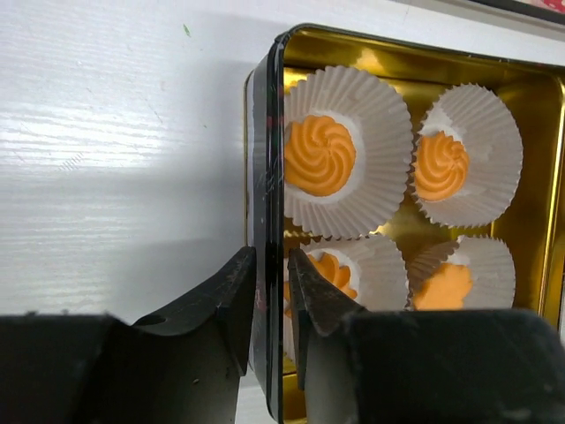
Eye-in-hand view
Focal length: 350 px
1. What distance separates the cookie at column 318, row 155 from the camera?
Estimated at 16.7 cm.
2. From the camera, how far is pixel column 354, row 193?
About 17.9 cm from the camera.
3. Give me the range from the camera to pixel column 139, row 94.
About 15.9 cm.
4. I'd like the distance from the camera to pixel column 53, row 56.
I'd say 14.6 cm.
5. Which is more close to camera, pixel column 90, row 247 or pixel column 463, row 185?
Pixel column 90, row 247, I think.
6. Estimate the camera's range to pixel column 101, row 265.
It's roughly 16.2 cm from the lens.
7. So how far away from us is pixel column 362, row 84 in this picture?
Roughly 15.8 cm from the viewpoint.
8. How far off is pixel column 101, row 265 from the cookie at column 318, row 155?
The distance is about 11.5 cm.
